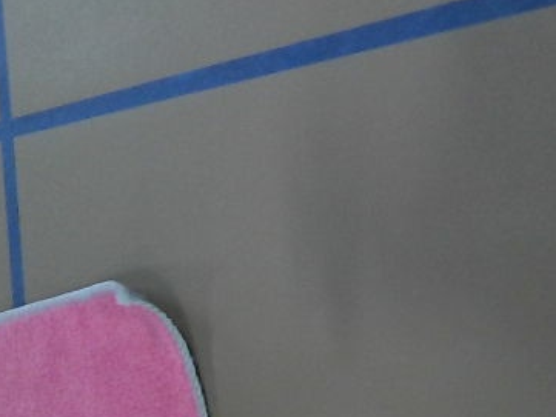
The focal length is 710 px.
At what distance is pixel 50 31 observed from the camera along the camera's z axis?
38.2 centimetres

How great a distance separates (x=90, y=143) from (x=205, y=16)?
0.090 m

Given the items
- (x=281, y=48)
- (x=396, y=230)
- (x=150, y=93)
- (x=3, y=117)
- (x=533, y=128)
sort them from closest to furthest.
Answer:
(x=533, y=128), (x=396, y=230), (x=281, y=48), (x=150, y=93), (x=3, y=117)

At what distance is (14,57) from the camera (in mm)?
399

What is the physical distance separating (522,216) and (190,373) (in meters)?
0.163

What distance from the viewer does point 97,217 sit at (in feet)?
1.180

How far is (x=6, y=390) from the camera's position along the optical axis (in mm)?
393

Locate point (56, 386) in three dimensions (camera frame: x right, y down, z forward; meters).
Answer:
(-0.113, 0.092, 0.371)

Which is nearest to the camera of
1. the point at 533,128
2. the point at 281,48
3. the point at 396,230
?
the point at 533,128

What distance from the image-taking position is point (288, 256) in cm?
29.5

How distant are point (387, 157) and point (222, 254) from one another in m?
0.089

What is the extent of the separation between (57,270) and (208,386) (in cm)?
11.1

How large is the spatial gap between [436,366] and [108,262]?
175mm

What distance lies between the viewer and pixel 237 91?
0.313 m

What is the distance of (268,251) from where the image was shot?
30.1 cm

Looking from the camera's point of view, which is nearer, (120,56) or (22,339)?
(120,56)

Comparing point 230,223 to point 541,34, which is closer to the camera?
point 541,34

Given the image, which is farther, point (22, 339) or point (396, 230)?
point (22, 339)

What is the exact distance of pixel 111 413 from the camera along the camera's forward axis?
1.140 feet

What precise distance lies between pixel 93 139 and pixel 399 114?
0.165 meters

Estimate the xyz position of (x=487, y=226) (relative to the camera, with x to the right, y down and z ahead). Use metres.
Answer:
(0.074, 0.006, 0.246)

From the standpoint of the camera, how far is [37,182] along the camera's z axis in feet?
1.264

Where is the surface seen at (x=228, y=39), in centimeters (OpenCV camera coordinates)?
(-2.1, -7.3, 31.6)
